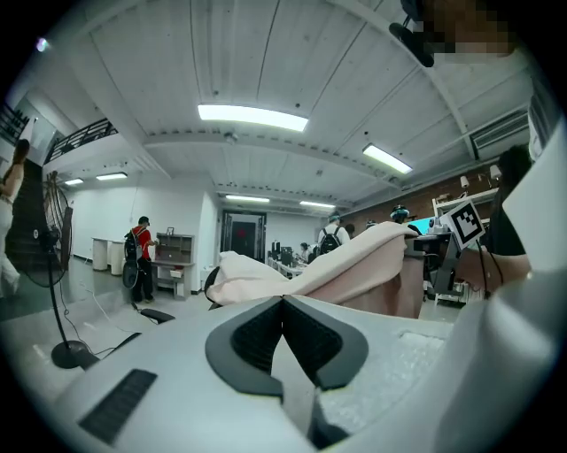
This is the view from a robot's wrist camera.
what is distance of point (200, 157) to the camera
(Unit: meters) 2.4m
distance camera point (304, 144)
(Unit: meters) 2.1m
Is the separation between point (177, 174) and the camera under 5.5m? yes
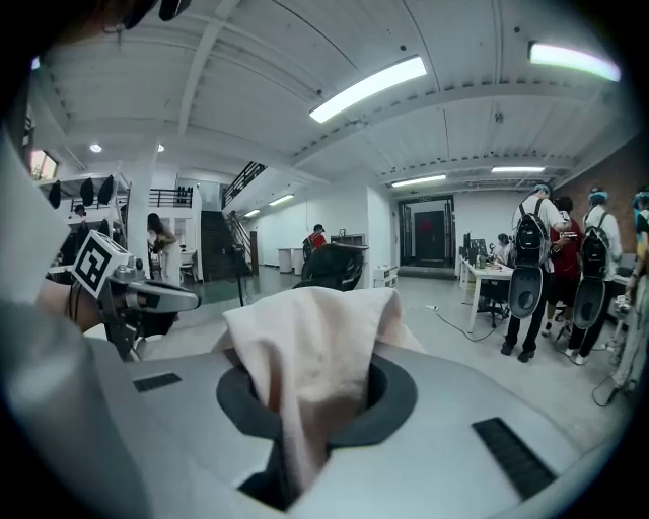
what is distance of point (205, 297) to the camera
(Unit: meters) 2.1m
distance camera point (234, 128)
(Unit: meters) 1.7m
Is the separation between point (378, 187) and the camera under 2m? no
